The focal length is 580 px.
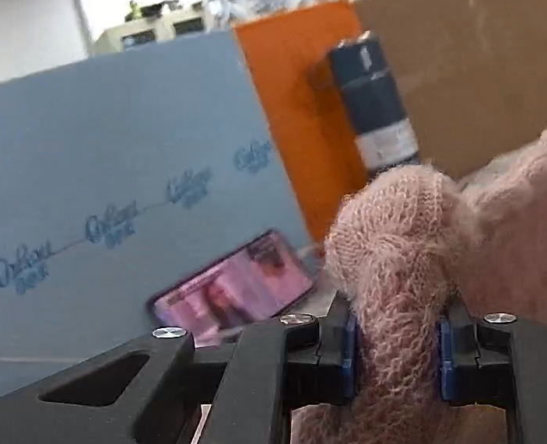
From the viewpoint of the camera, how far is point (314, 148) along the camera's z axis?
2.208ft

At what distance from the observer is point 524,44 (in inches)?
31.47

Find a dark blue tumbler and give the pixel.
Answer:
(377, 107)

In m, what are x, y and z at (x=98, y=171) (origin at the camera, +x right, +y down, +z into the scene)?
(-0.146, -0.038, 0.464)

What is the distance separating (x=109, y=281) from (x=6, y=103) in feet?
0.527

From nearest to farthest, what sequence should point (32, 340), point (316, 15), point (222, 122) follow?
point (32, 340) < point (222, 122) < point (316, 15)

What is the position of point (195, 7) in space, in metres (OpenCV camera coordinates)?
(-0.602, -1.500, 3.941)

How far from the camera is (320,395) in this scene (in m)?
0.104

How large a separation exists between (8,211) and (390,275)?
1.207ft

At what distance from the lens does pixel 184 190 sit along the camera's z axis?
517 mm

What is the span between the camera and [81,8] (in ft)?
12.797

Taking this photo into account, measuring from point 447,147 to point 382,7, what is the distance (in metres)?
0.210

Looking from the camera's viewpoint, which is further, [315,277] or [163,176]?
[315,277]

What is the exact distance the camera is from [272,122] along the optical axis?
65.2 cm

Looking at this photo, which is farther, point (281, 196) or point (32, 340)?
point (281, 196)

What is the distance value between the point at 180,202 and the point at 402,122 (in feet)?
0.890

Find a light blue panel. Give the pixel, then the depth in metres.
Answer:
[35,193], 0.426 metres

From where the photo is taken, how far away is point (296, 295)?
1.778ft

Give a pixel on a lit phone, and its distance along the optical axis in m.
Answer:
(237, 290), 0.515 m

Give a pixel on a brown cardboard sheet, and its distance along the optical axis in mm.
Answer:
(471, 61), 766 mm

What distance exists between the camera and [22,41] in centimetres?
370.5

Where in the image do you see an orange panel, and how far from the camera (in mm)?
(307, 92), 668 mm
